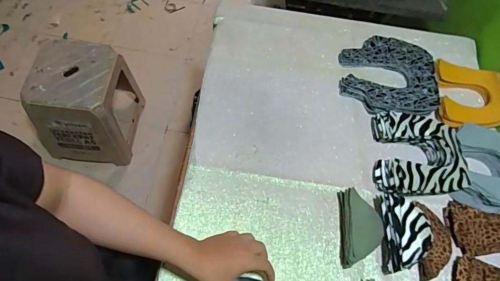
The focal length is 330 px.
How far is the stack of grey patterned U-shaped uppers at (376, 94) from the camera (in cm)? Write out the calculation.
Edge pixels: (339, 82), (437, 82)
Physical span ~ 21.0 cm
Span in pixels = 437 - 339 = 98 px
Depth = focal length * physical span / span in pixels = 330 * 21.0 / 98 = 70.7 cm
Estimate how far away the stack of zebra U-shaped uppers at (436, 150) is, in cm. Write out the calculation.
Edge pixels: (372, 172), (468, 172)
Physical span ~ 17.9 cm
Span in pixels = 468 - 372 = 96 px
Depth = focal length * physical span / span in pixels = 330 * 17.9 / 96 = 61.5 cm
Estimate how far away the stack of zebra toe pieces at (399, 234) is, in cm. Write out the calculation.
Edge pixels: (393, 194), (393, 274)
Physical span ~ 12.9 cm
Span in pixels = 274 - 194 = 80 px
Depth = focal length * physical span / span in pixels = 330 * 12.9 / 80 = 53.2 cm
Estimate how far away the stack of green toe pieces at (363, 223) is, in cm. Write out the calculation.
Edge pixels: (348, 188), (351, 266)
Physical span ~ 13.0 cm
Span in pixels = sqrt((351 - 348)**2 + (266 - 188)**2) = 78 px
Depth = focal length * physical span / span in pixels = 330 * 13.0 / 78 = 55.0 cm
